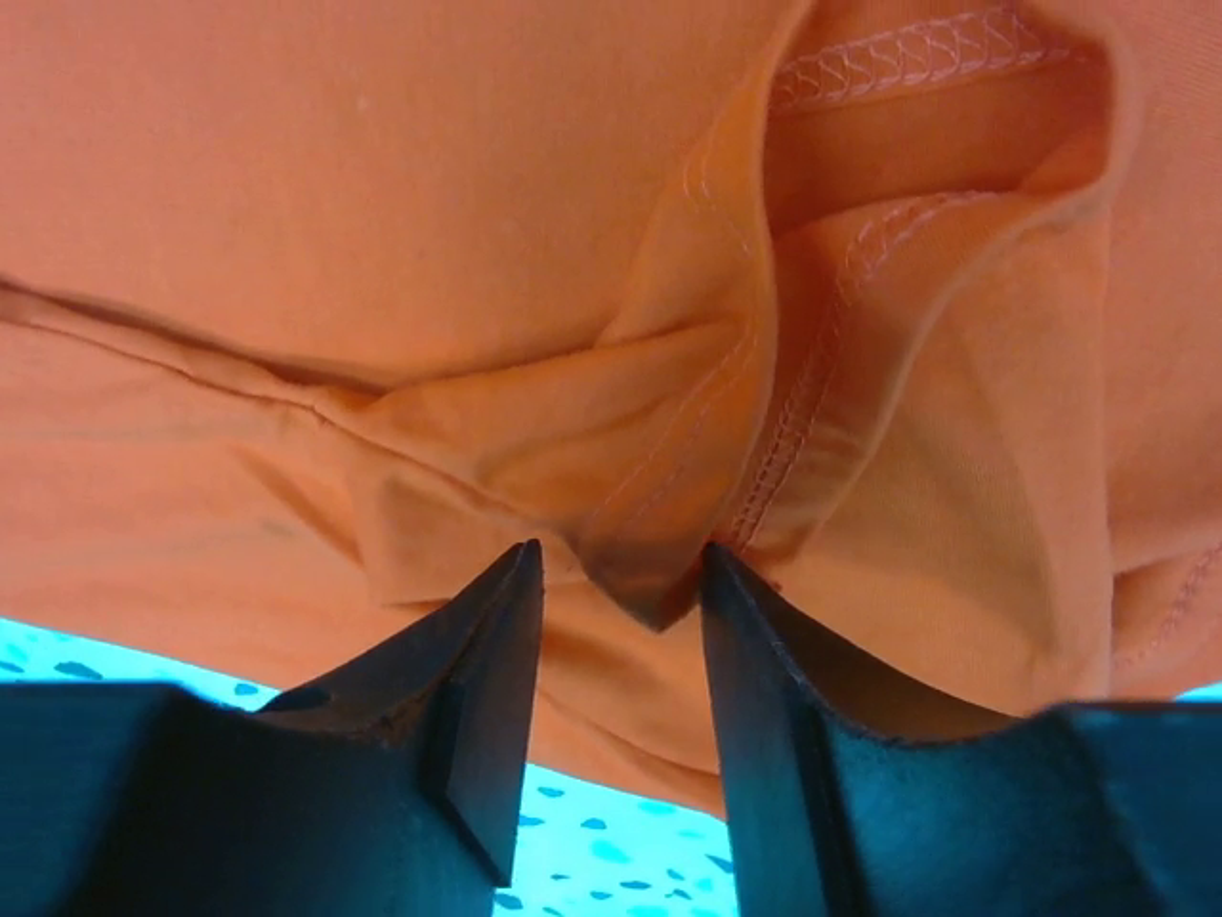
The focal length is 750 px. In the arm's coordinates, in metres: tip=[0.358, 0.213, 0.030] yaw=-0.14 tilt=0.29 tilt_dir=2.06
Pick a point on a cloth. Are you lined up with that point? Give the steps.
Cloth: pixel (388, 291)
Where the gripper would land: (619, 560)
Gap right in the picture ~ -0.046 m
Gap up in the picture ~ 0.046 m
Picture right, in the arm's axes = (cos(yaw), sin(yaw)) = (cos(-0.14), sin(-0.14)) = (0.990, -0.140)
Picture up, in the arm's axes = (-sin(yaw), cos(yaw)) = (0.140, 0.990)
Move = gap right * picture right + gap up * picture up = -0.046 * (0.990, -0.140) + 0.046 * (0.140, 0.990) = (-0.039, 0.052) m
Target = tip + move = (0.358, 0.213) + (-0.039, 0.052) = (0.319, 0.265) m
Length of the move = sqrt((-0.039)**2 + 0.052**2) = 0.065 m
Lined up (within 0.02 m)? 0.065 >= 0.02, so no
